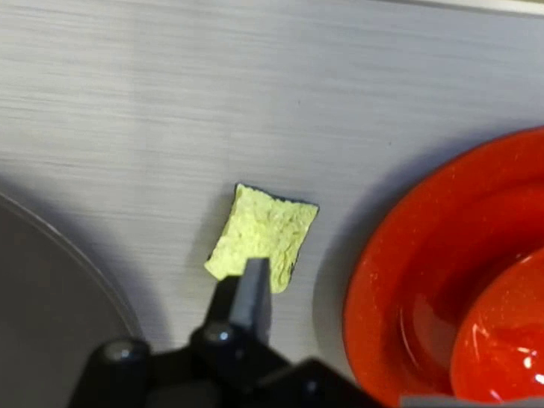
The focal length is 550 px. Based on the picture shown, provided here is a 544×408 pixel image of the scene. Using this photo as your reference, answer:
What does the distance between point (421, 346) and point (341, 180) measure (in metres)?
0.13

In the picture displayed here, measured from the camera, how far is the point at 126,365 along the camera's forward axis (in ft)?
0.35

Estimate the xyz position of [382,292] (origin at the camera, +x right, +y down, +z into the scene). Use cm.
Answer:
(7.0, 5.6, 34.4)

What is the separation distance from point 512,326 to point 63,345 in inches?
12.21

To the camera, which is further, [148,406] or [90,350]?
[90,350]

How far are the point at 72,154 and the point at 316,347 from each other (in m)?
0.21

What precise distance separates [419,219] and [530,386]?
0.501ft

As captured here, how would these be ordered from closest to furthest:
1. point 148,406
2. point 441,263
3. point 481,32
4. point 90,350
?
point 148,406
point 481,32
point 441,263
point 90,350

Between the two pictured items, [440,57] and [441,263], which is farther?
[441,263]

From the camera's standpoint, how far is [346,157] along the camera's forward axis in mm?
330

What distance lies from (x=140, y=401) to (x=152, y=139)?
247 millimetres

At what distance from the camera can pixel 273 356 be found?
10.9 centimetres

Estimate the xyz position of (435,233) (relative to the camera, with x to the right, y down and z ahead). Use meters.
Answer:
(0.101, 0.018, 0.331)

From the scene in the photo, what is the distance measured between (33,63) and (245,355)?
0.26 m

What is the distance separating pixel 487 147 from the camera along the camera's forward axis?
303 millimetres

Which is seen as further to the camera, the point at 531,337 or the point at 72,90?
the point at 531,337

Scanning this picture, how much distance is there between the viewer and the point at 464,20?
0.30 m

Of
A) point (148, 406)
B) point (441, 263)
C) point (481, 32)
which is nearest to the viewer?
point (148, 406)

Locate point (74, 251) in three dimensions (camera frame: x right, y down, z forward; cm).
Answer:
(-10.5, 2.6, 30.3)

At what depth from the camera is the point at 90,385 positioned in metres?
0.10

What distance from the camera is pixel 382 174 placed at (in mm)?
334

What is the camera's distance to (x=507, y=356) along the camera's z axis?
14.29 inches

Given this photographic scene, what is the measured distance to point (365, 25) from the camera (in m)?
0.30
